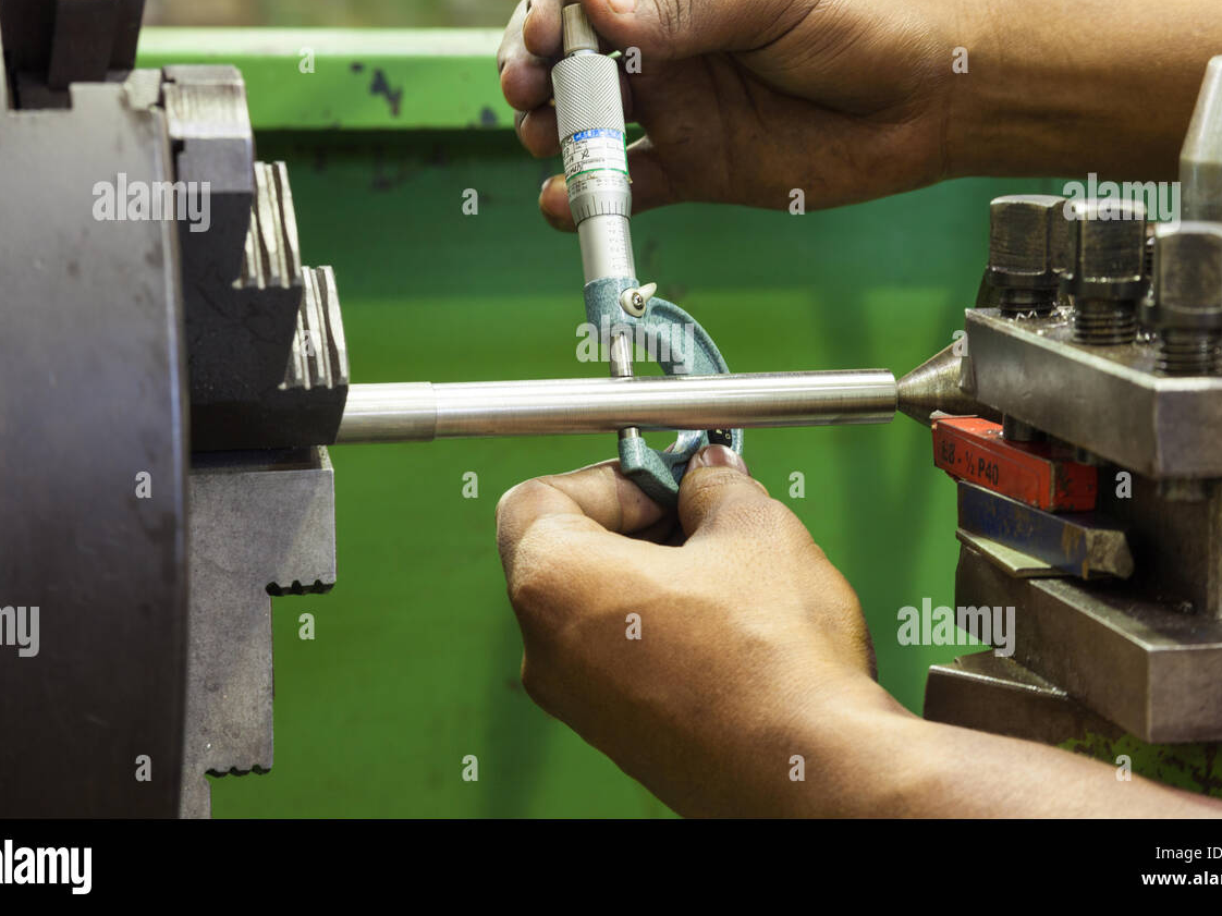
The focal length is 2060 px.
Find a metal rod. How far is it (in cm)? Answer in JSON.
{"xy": [615, 405], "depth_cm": 56.8}
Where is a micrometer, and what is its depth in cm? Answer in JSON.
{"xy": [615, 256], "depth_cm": 61.1}
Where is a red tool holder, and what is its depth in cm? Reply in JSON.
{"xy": [1012, 464], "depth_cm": 49.4}
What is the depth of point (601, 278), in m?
0.609
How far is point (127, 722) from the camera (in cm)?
38.6
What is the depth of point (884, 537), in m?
0.880
